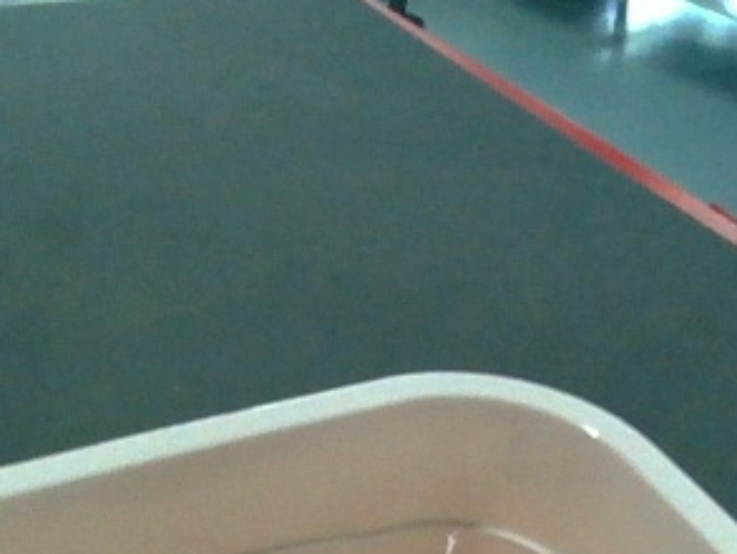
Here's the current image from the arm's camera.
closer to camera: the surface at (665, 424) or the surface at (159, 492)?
the surface at (159, 492)
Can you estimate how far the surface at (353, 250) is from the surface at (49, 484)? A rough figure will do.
476mm
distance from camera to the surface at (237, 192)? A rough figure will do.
787mm
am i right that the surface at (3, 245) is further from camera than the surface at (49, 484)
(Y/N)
Y
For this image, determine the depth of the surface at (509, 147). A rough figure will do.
890mm
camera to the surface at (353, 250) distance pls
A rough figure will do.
713mm
